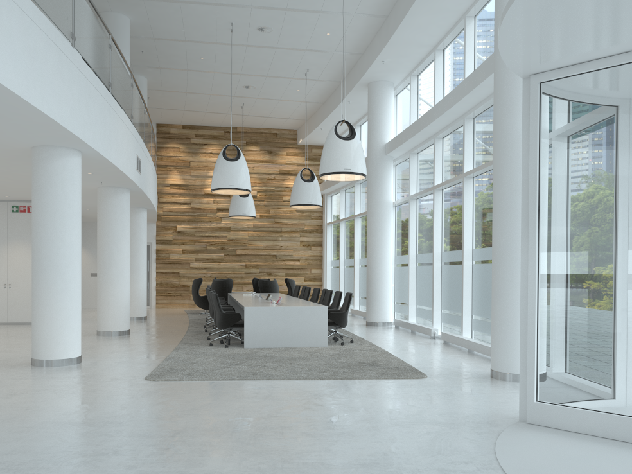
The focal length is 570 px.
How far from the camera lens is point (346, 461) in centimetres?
397

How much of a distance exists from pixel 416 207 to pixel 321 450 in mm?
10107

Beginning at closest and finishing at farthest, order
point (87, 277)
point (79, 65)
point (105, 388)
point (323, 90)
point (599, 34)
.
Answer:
point (599, 34), point (105, 388), point (79, 65), point (323, 90), point (87, 277)

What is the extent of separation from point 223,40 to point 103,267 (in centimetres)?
592

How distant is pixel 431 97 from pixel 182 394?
9.28m

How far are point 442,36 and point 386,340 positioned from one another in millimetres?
6249

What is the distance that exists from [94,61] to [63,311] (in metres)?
3.67

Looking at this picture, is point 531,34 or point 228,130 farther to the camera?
point 228,130

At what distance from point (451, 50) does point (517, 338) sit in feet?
23.0

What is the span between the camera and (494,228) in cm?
738

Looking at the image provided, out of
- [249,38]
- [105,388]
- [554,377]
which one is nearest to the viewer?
[554,377]

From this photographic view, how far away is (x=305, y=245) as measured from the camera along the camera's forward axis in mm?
21556

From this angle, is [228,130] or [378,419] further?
[228,130]

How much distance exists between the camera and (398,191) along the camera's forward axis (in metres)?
15.1

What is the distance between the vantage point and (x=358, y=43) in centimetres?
1371

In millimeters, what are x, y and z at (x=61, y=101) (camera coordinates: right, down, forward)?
(-3051, -1621, 6942)

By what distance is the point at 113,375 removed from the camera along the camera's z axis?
725 cm

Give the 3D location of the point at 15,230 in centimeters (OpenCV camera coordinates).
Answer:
(-747, -16, 1415)

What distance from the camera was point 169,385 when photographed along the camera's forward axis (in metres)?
6.62

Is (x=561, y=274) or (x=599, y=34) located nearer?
(x=599, y=34)

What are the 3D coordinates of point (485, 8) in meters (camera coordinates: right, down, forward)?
(2.98, -3.99, 10.33)

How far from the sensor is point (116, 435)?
15.0 ft

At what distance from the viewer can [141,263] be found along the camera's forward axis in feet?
51.2
